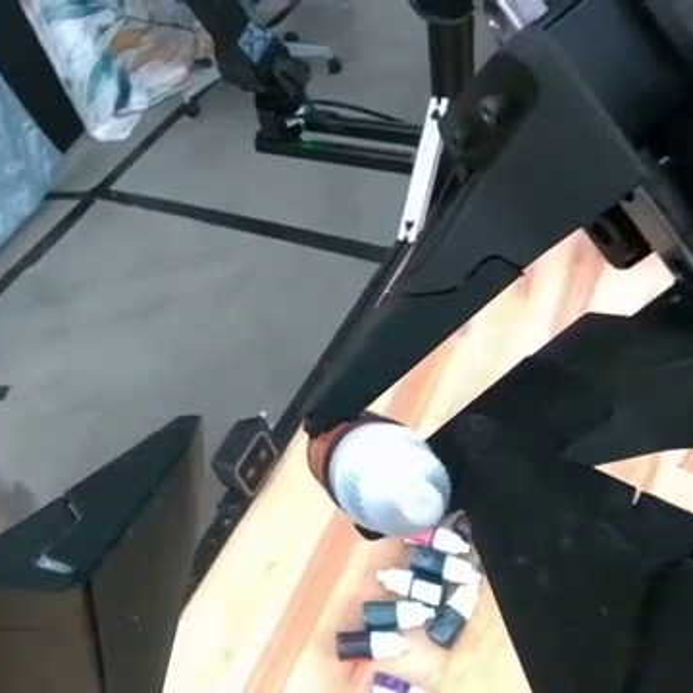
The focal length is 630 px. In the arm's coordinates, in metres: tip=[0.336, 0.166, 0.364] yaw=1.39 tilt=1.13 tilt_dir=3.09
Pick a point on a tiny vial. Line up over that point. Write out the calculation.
Tiny vial: at (399, 580)
Where the gripper would land: (342, 446)
Gap right in the picture ≈ -0.022 m (measured parallel to the ground, though from here the point appears right of the landing spot)
Gap up in the picture ≈ 0.118 m (measured parallel to the ground, though from here the point appears below the landing spot)
Picture right, in the arm's axes = (cos(yaw), sin(yaw)) = (cos(1.39), sin(1.39)) = (0.180, 0.984)
Picture up, in the arm's axes = (-sin(yaw), cos(yaw)) = (-0.984, 0.180)
Move = gap right × picture right + gap up × picture up = -0.022 × (0.180, 0.984) + 0.118 × (-0.984, 0.180) = (-0.120, 0.000) m
Goal = tip + move = (0.336, 0.166) + (-0.120, 0.000) = (0.216, 0.166) m
Length of the move = √((-0.120)² + 0.000²) = 0.120 m
Lined up to begin with (within 0.02 m)? 0.120 ≥ 0.02, so no
